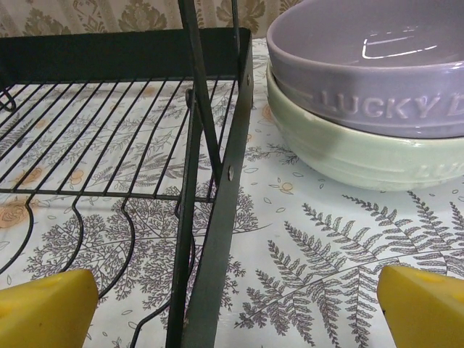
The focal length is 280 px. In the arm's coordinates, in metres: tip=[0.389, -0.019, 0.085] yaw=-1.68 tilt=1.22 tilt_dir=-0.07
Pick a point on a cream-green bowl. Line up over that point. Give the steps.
Cream-green bowl: pixel (362, 148)
Going straight down, the gripper lands at: (251, 340)
Offset right in the picture ~ 0.063 m
Offset up in the picture ~ 0.065 m
Picture right, in the arm's axes = (cos(yaw), sin(yaw)) = (cos(-1.68), sin(-1.68)) = (-0.109, -0.994)
Picture up, in the arm's axes = (-sin(yaw), cos(yaw)) = (0.994, -0.109)
Move = offset right * picture right + offset up * picture up = 0.063 * (-0.109, -0.994) + 0.065 * (0.994, -0.109) = (0.058, -0.070) m
Goal = tip + move = (0.389, -0.019) + (0.058, -0.070) = (0.447, -0.089) m
Distance to move = sqrt(0.058**2 + (-0.070)**2) = 0.091 m
Lined up already (within 0.02 m)? 0.091 >= 0.02, so no
